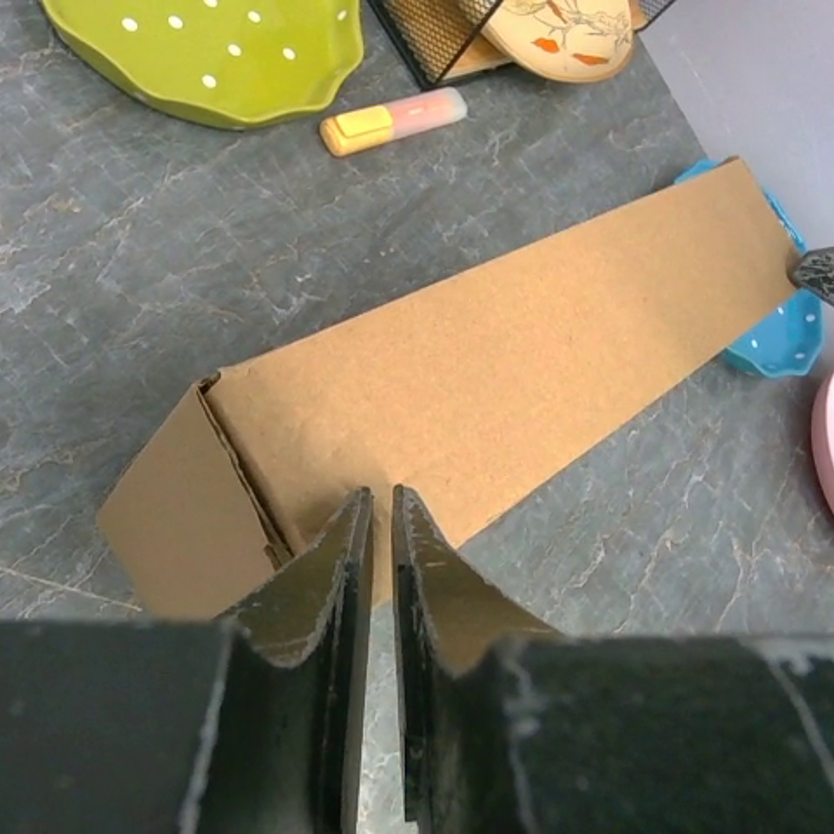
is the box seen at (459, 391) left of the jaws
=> No
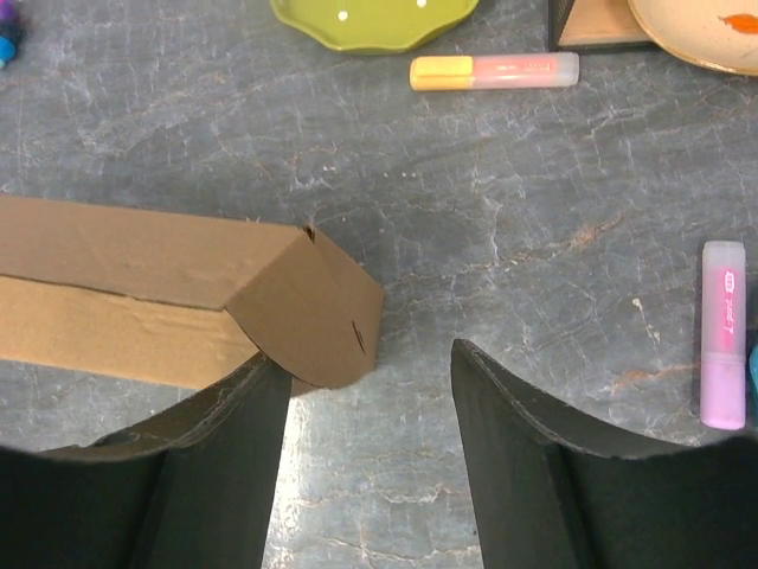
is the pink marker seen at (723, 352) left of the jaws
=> No
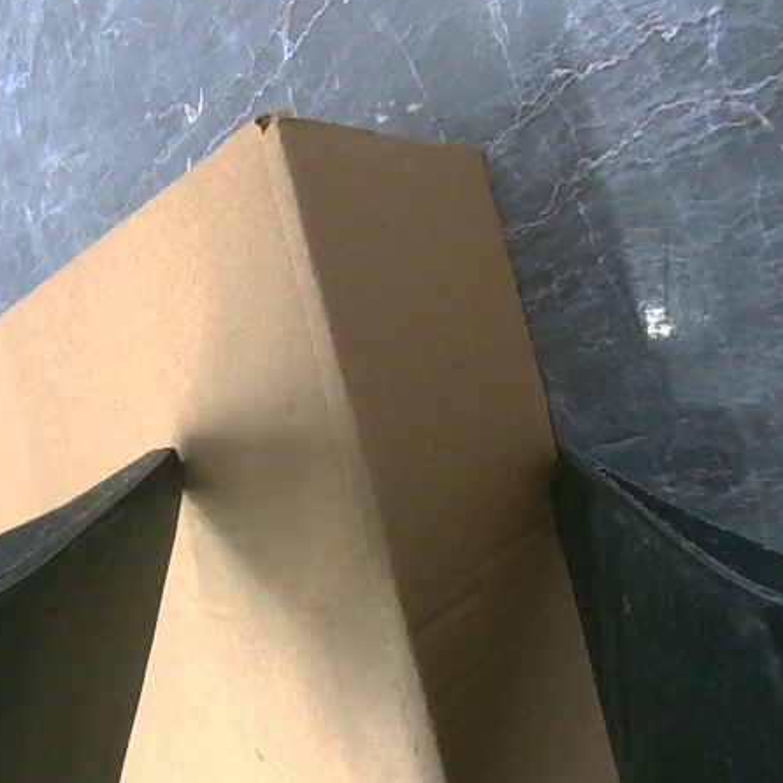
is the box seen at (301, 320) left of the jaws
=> Yes
